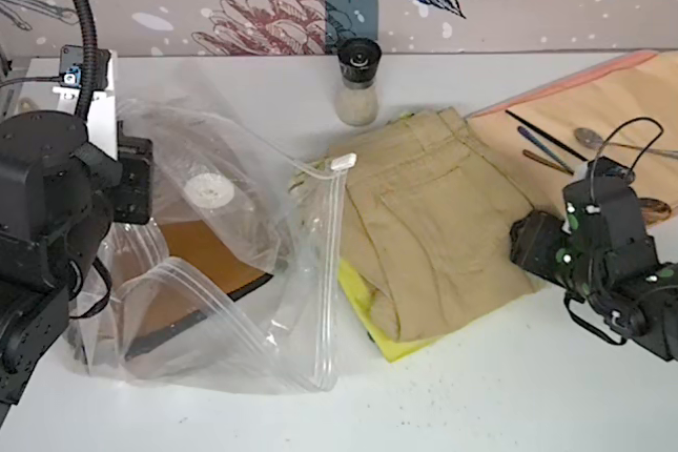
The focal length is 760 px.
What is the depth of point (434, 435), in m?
0.86
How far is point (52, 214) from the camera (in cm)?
48.1
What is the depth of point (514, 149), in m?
1.12
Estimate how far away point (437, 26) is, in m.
1.26
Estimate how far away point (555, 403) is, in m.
0.88
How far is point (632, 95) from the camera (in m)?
1.18
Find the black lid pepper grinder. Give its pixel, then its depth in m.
(358, 56), 1.078 m
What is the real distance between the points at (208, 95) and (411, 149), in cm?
36.1
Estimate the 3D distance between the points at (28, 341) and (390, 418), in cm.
53.1
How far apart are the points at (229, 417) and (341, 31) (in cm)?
63.4
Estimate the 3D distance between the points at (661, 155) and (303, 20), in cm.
58.4
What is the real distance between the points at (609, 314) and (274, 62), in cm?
73.2
